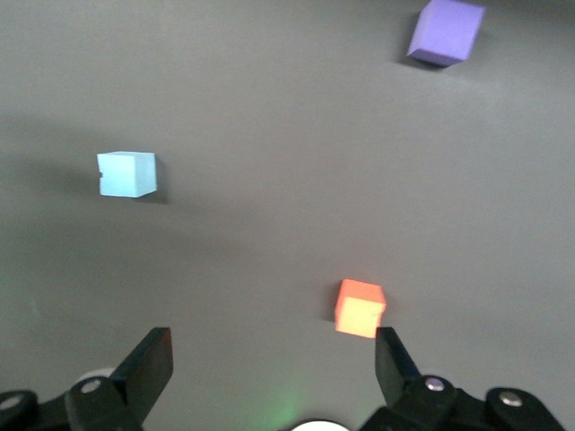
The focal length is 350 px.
<question>How wide does the hand have to open to take the blue block at 127,175?
A: 0.119 m
B: 0.081 m</question>
<answer>B</answer>
<question>I want to know how far the orange block at 359,308 is from the purple block at 446,30.
A: 0.825 m
B: 0.392 m
C: 0.186 m</question>
<answer>B</answer>
<question>The orange block at 359,308 is how far from the camera?
A: 0.528 m
B: 0.860 m</question>
<answer>A</answer>
<question>Tell me which of the blue block at 127,175 and the purple block at 446,30 is more distant from the lens.
A: the blue block
B: the purple block</question>
<answer>A</answer>
